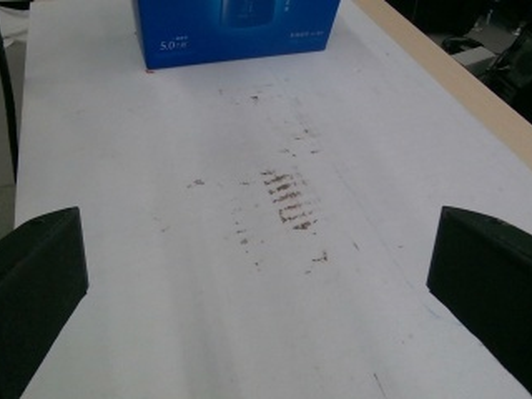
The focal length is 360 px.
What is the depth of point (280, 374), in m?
0.24
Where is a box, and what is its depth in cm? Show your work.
Pixel: (193, 30)
Opposite edges: (140, 34), (328, 34)
Size in the image = 328 - 140 = 188 px
Physical size: about 24.1 cm
Depth = focal length * physical size / size in the image = 360 * 24.1 / 188 = 46.1 cm
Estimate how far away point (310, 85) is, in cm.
44.2
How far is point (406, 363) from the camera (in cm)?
25.1
